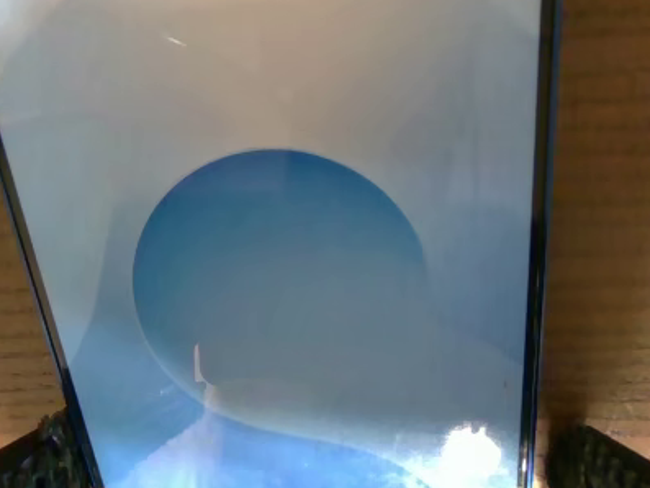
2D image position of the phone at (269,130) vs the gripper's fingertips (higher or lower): Higher.
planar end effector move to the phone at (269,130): Left: 0.6cm, up: 5.7cm.
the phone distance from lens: 7.4cm.
